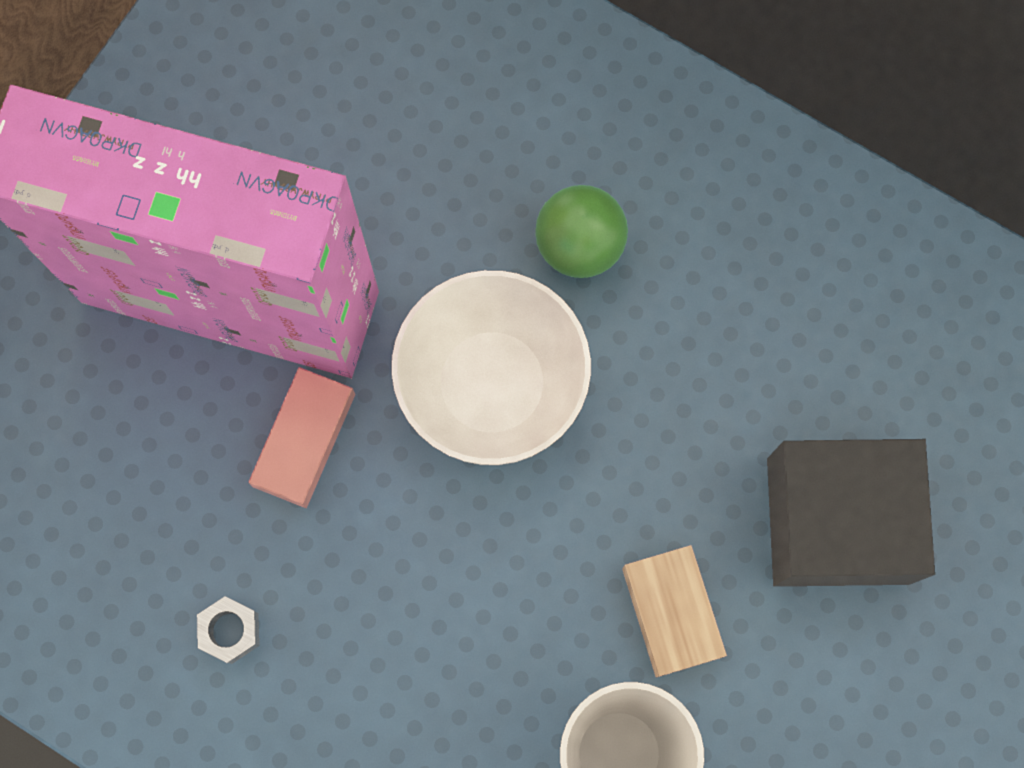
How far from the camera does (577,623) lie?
0.919m

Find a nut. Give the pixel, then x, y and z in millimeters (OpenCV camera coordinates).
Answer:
(208,625), at (-171, 136, 902)

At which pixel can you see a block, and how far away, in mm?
[673, 611], 899 mm

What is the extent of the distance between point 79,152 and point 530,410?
1.009 ft

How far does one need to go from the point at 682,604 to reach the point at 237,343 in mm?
301

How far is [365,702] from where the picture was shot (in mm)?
909

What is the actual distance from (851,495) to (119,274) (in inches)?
16.27

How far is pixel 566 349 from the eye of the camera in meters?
0.931

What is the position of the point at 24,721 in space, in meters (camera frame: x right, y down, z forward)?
(-0.276, 0.191, 0.907)

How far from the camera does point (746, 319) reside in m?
0.959

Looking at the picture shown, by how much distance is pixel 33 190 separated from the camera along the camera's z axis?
760mm

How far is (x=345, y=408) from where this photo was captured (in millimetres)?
933

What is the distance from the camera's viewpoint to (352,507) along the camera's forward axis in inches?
36.75

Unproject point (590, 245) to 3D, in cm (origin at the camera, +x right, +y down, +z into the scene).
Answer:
(4.5, -7.9, 91.7)

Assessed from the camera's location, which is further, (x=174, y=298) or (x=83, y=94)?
(x=83, y=94)

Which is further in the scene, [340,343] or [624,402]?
[624,402]

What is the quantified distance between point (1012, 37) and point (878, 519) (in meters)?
0.445

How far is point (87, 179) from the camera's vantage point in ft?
2.498

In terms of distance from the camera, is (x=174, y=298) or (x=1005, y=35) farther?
(x=1005, y=35)
